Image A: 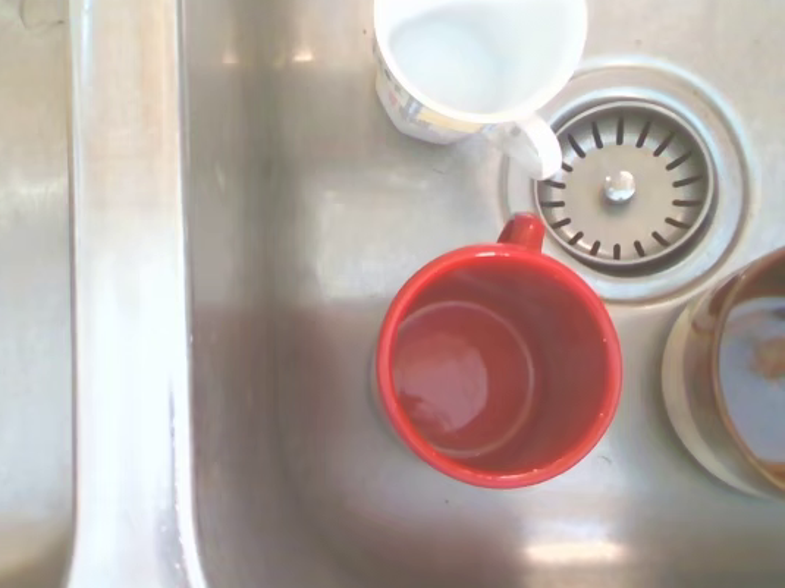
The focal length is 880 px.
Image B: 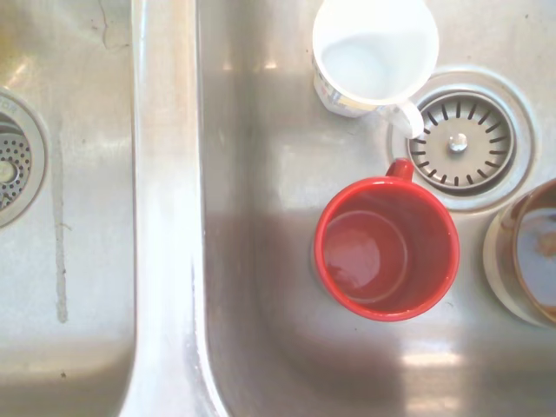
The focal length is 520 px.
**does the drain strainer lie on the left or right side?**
right

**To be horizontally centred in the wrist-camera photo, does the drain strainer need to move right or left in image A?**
left

